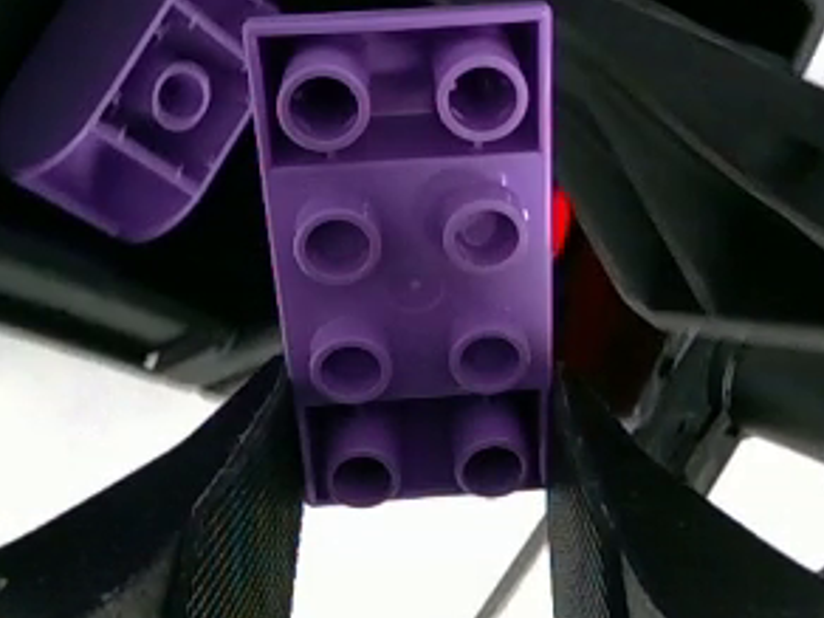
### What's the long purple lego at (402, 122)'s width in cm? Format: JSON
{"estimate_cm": 3.0}

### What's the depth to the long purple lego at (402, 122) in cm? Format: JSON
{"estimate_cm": 11.9}

